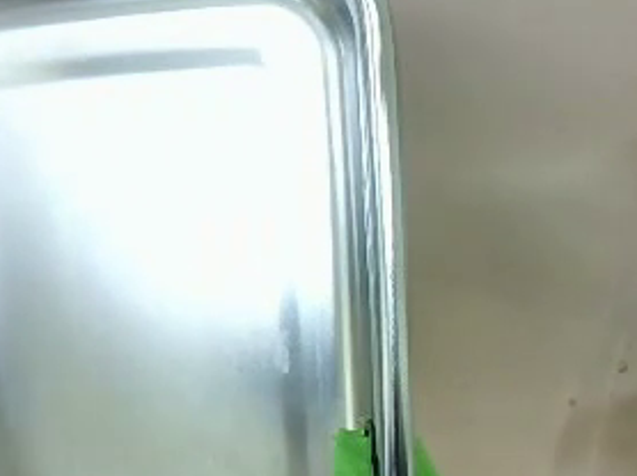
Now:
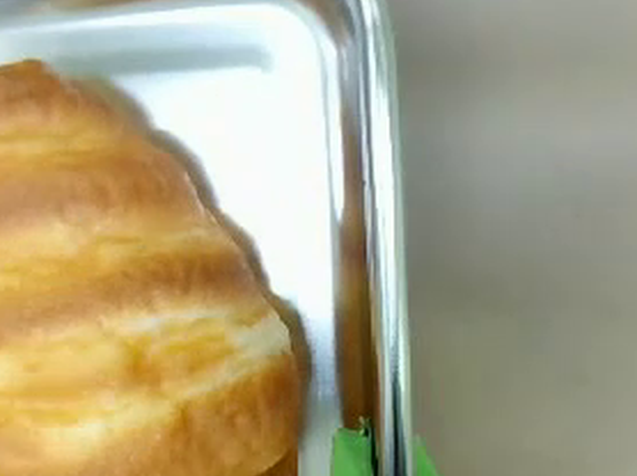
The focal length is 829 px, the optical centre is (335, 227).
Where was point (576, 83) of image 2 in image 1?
[496, 139]
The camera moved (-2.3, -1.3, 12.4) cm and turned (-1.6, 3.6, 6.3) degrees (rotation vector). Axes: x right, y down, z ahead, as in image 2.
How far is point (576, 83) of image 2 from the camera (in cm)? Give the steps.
Match in image 1: (496, 139)
Lens distortion: too large to triangulate
Depth ≈ 20.7 cm
